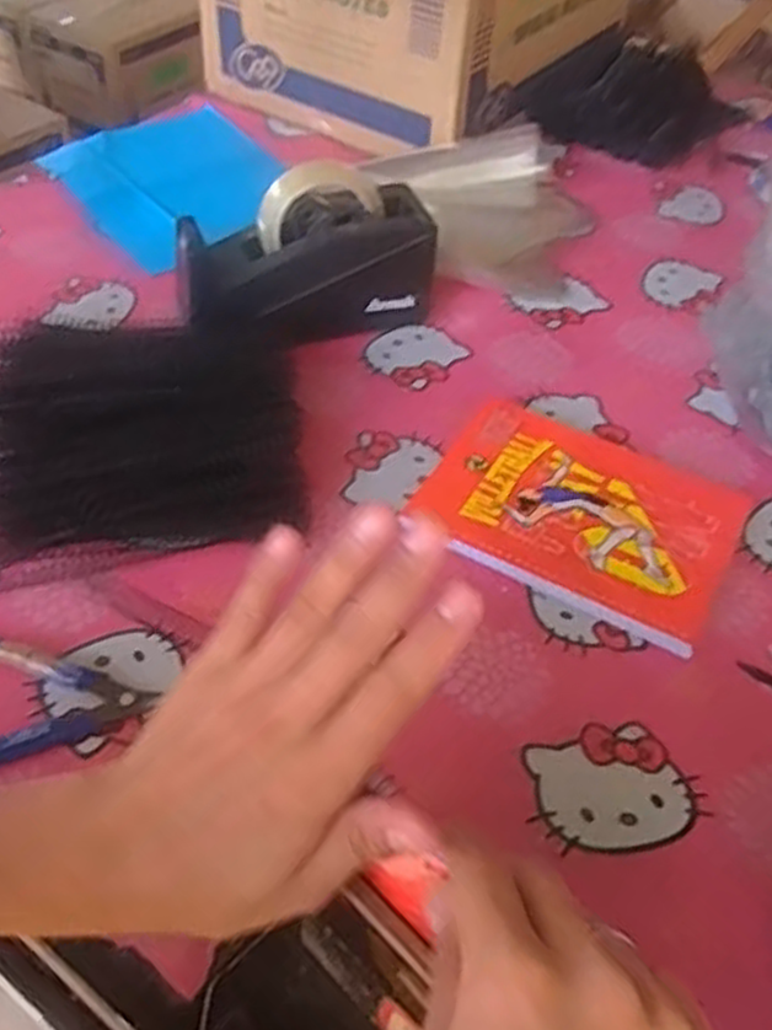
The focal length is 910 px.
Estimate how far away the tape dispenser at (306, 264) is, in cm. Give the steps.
Edge pixels: (175, 253), (437, 253)
Physical size ≈ 20.8 cm
Size in the image = 437 - 175 = 262 px
Distance = focal length × physical size / size in the image = 910 × 20.8 / 262 = 72.2 cm
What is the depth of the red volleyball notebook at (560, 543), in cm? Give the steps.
Edge pixels: (443, 453), (720, 579)
Physical size ≈ 20.6 cm
Size in the image = √((720 - 443)² + (579 - 453)²) = 304 px
Distance = focal length × physical size / size in the image = 910 × 20.6 / 304 = 61.7 cm
